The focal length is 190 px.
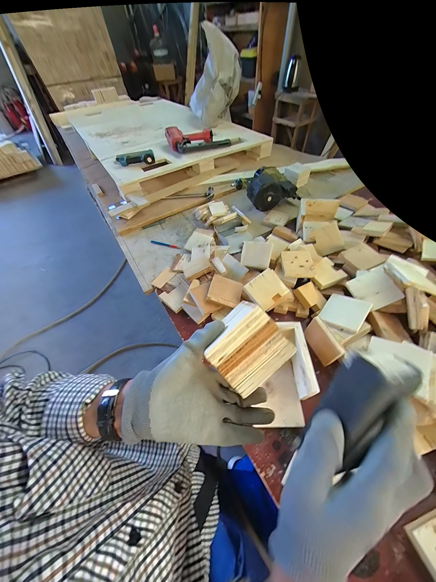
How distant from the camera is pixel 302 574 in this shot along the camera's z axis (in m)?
0.157

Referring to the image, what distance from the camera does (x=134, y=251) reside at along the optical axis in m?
0.756

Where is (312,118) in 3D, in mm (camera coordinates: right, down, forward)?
(950, -1734, 1956)

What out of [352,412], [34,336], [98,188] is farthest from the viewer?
[34,336]

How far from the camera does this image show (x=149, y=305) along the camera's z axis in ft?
4.309

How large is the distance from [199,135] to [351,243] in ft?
3.273

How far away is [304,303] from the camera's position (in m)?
0.530

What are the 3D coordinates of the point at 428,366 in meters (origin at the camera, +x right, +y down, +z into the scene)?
(0.381, 0.136, 0.353)

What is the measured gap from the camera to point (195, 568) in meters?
0.255

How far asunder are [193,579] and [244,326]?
33.1cm

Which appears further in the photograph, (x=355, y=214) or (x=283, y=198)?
(x=283, y=198)

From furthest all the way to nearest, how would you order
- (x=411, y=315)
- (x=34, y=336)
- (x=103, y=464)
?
(x=34, y=336) → (x=411, y=315) → (x=103, y=464)

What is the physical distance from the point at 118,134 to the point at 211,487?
1697 mm

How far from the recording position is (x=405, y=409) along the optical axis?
16.9 cm

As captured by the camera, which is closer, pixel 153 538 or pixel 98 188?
pixel 153 538

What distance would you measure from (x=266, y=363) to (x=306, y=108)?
8.524 ft

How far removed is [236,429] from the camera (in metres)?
0.252

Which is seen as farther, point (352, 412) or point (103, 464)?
point (103, 464)

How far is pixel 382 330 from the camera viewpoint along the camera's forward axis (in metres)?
0.434

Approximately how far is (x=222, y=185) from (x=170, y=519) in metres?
1.123

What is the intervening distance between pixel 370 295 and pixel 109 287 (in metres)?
1.489

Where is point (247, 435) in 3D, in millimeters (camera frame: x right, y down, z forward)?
(38, 184, 248)

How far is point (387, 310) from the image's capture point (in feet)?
1.574
